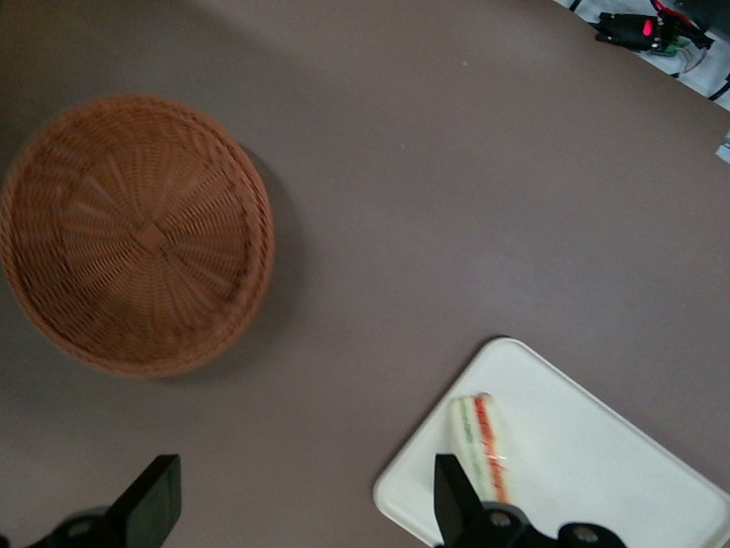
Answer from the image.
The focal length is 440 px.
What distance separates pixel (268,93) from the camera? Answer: 19.6 inches.
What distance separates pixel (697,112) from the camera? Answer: 19.3 inches.
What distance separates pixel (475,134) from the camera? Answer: 19.6 inches.
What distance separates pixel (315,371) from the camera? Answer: 20.6 inches.
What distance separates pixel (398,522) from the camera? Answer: 21.0 inches.
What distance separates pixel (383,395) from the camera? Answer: 20.7 inches.
